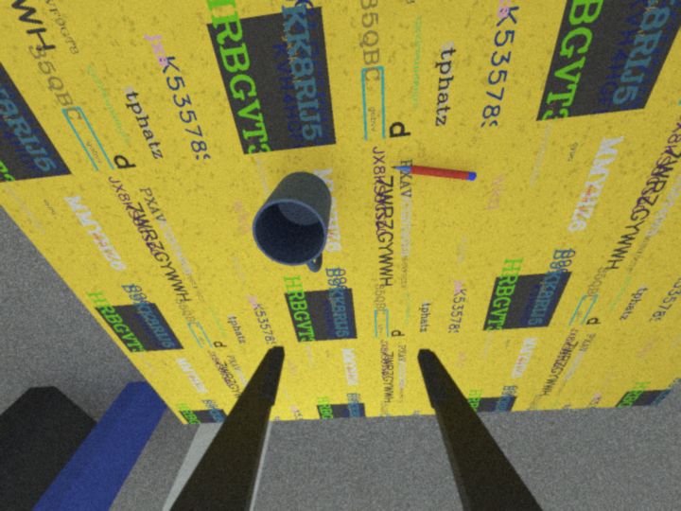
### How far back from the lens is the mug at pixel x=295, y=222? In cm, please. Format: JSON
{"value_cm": 38.0}

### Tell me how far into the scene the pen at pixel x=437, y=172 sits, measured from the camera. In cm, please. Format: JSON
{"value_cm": 33.2}

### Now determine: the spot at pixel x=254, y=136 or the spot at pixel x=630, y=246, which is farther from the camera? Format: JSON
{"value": "spot at pixel x=630, y=246"}

